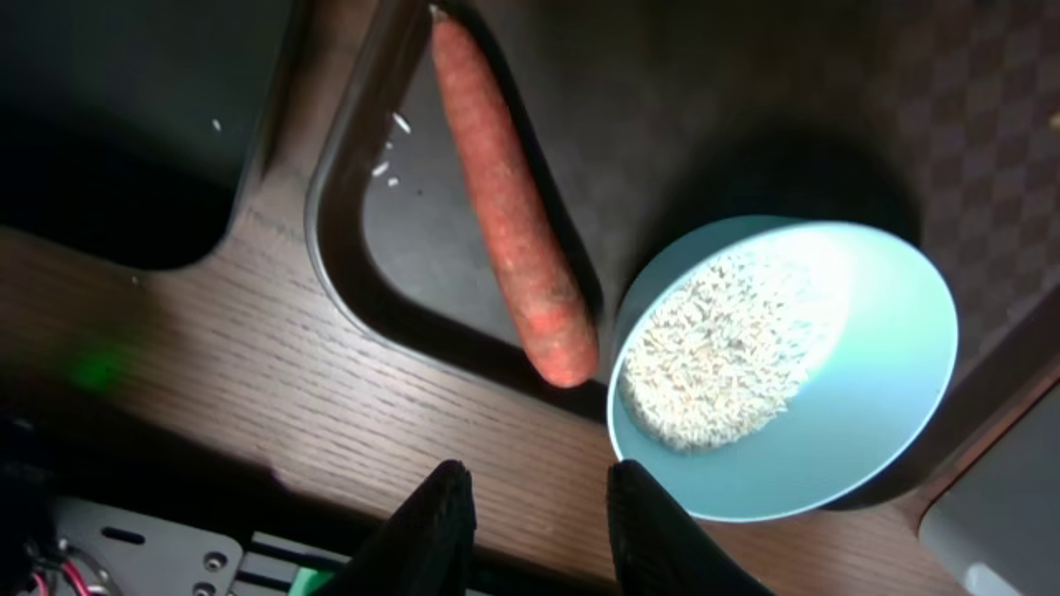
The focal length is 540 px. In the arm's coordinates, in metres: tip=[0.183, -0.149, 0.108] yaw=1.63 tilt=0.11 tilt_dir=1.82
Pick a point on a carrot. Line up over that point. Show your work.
Carrot: at (532, 270)
Where the gripper would land: (501, 280)
Error right in the image ≈ 0.010 m
Error up in the image ≈ 0.003 m
Image right, in the arm's axes = (cos(yaw), sin(yaw)) = (cos(1.63), sin(1.63)) = (-0.059, 0.998)
Image up, in the arm's axes = (-sin(yaw), cos(yaw)) = (-0.998, -0.059)
Move = error right · image right + error up · image up = 0.010 · (-0.059, 0.998) + 0.003 · (-0.998, -0.059) = (-0.004, 0.010) m
Target = tip + move = (0.183, -0.149) + (-0.004, 0.010) = (0.179, -0.139) m
Distance to move = √((-0.004)² + 0.010²) = 0.011 m
Lined up before moving (within 0.02 m)? 0.011 < 0.02, so yes
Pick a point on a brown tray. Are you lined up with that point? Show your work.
Brown tray: at (825, 113)
Where the gripper would land: (501, 280)
Error right in the image ≈ 0.116 m
Error up in the image ≈ 0.051 m
Image right, in the arm's axes = (cos(yaw), sin(yaw)) = (cos(1.63), sin(1.63)) = (-0.059, 0.998)
Image up, in the arm's axes = (-sin(yaw), cos(yaw)) = (-0.998, -0.059)
Move = error right · image right + error up · image up = 0.116 · (-0.059, 0.998) + 0.051 · (-0.998, -0.059) = (-0.058, 0.113) m
Target = tip + move = (0.183, -0.149) + (-0.058, 0.113) = (0.125, -0.036) m
Distance to move = √((-0.058)² + 0.113²) = 0.127 m
Lined up (within 0.02 m)? 0.127 ≥ 0.02, so no
